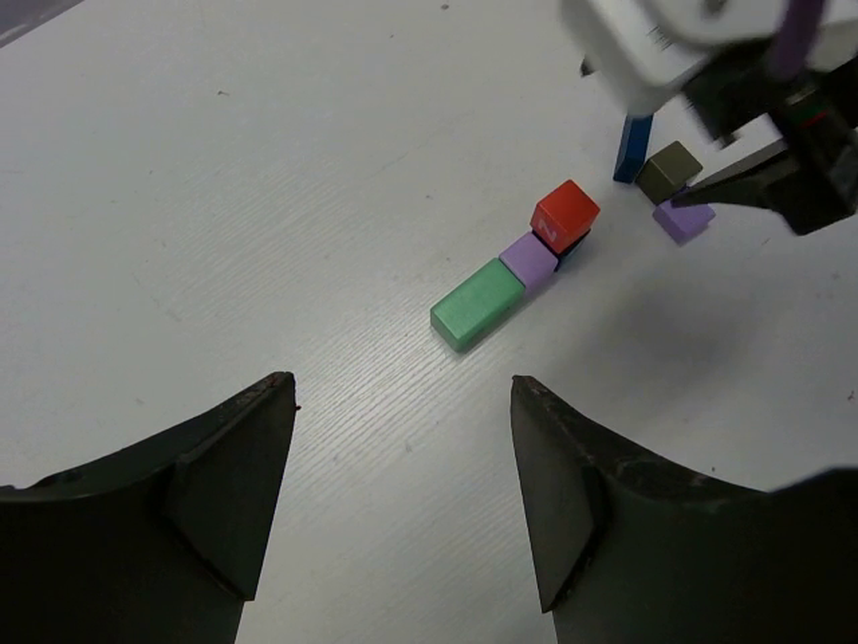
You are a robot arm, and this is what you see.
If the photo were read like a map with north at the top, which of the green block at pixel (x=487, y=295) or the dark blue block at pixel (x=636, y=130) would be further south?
The green block
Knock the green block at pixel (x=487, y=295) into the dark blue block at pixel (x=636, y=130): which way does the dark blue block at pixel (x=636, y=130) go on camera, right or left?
Right
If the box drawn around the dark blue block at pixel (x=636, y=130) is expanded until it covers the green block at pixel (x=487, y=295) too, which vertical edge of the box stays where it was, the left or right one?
Right
